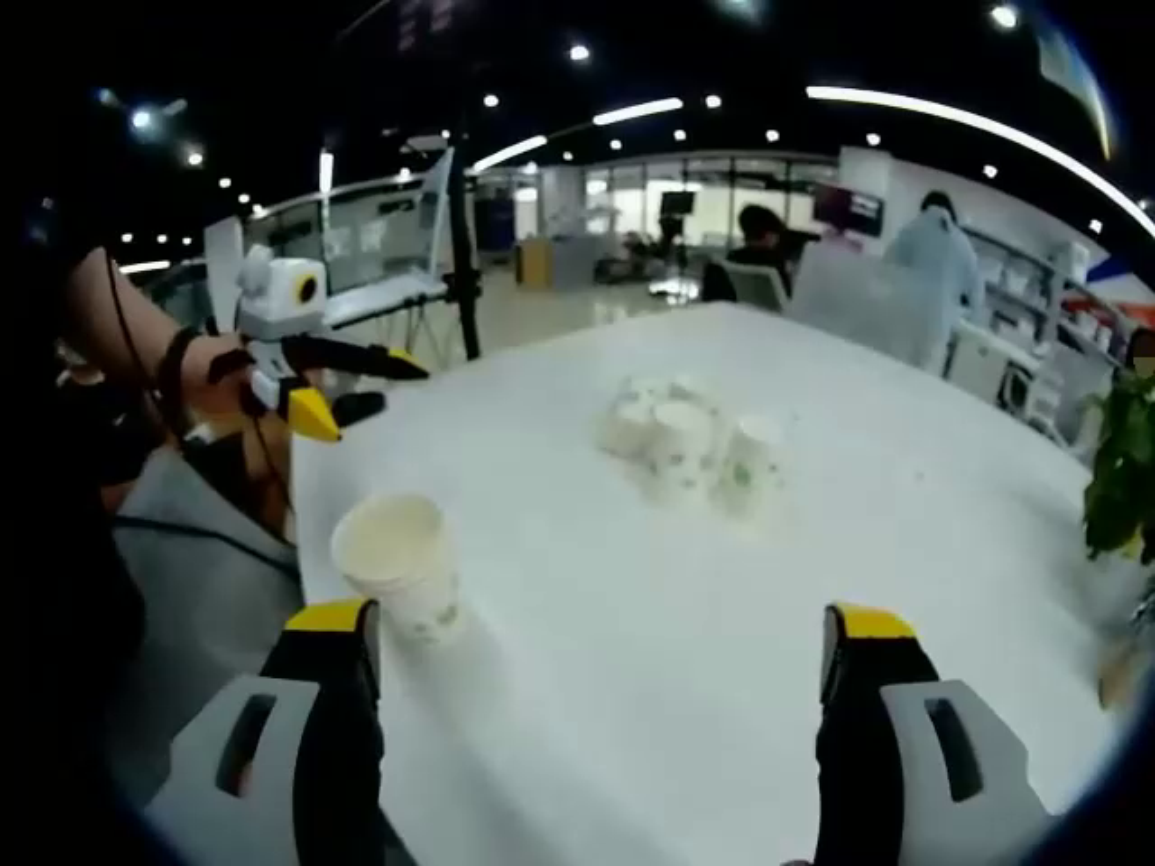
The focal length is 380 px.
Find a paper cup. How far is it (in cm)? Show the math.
Position in the image: (679, 469)
Endpoints: (646, 451), (711, 451)
Size in pixels = 711 - 646 = 65 px
Physical size: about 5.6 cm
Depth = focal length * physical size / size in pixels = 380 * 5.6 / 65 = 32.7 cm
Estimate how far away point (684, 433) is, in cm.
30.6
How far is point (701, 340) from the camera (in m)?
0.776
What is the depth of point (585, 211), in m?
4.920
